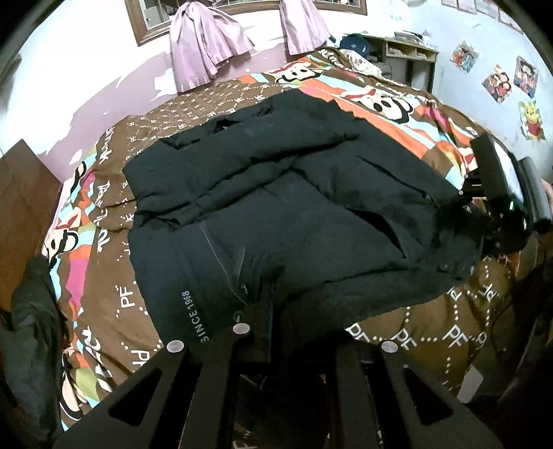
what is distance of pixel (x=440, y=195) to the camera
Tell me briefly. Answer: Estimated at 10.6 inches.
How far into the scene is the bedspread at (x=429, y=342), counting from the camera? Tell me briefly. Answer: Somewhere near 6.8 inches.
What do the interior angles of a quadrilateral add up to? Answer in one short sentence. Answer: They add up to 360 degrees.
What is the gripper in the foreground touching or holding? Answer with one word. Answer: Clothing
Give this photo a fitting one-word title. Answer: Laundry
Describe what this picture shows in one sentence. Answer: A dark garment is spread out on a bed with a colourful patterned cover, with a gripper over it in the foreground, another robotic device at the right, and pinkish curtains at a window behind.
